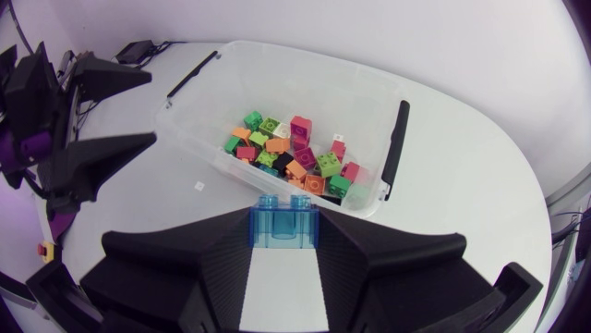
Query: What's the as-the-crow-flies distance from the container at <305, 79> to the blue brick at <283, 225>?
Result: about 25 cm
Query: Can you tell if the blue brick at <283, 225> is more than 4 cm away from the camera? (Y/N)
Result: Y
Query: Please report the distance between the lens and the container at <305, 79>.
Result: about 30 cm
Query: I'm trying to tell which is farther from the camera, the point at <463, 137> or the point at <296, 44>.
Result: the point at <296, 44>
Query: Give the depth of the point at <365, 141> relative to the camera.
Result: about 33 cm
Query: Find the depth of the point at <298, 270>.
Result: about 29 cm
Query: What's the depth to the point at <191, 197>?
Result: about 36 cm
